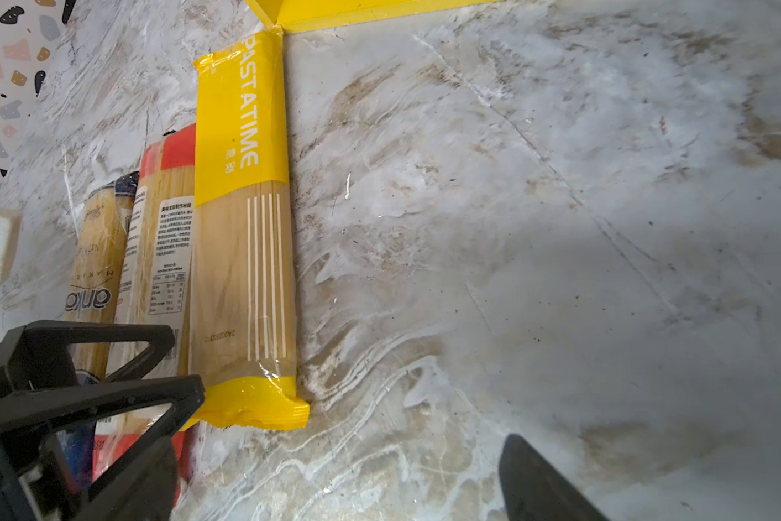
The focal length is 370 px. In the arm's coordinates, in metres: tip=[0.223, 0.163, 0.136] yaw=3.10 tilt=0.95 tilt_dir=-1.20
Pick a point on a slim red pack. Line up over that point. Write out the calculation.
Slim red pack: pixel (161, 236)
Going straight down, the gripper lands at: (448, 427)
Error right in the picture ≈ -0.214 m
Error up in the picture ≈ 0.132 m
Picture right, in the arm's axes = (cos(yaw), sin(yaw)) = (cos(3.10), sin(3.10)) = (-0.999, 0.042)
Picture up, in the arm's axes = (-sin(yaw), cos(yaw)) = (-0.042, -0.999)
Move = error right * picture right + error up * picture up = -0.214 * (-0.999, 0.042) + 0.132 * (-0.042, -0.999) = (0.208, -0.141) m
Goal = tip + move = (0.223, 0.163) + (0.208, -0.141) = (0.431, 0.022) m
Distance to move = sqrt(0.208^2 + (-0.141)^2) = 0.251 m
Already lined up (within 0.02 m)? 0.251 >= 0.02, so no
